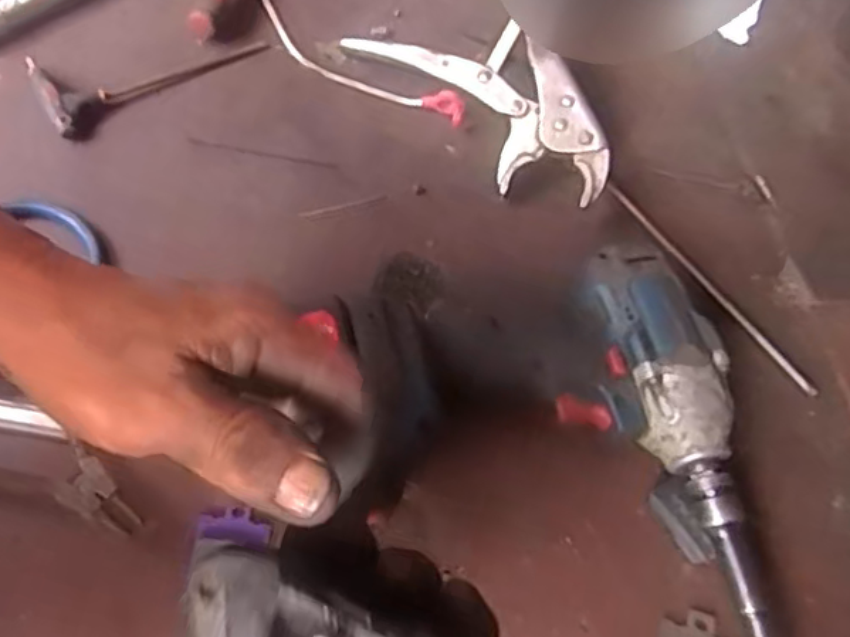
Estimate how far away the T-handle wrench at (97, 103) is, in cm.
58.1
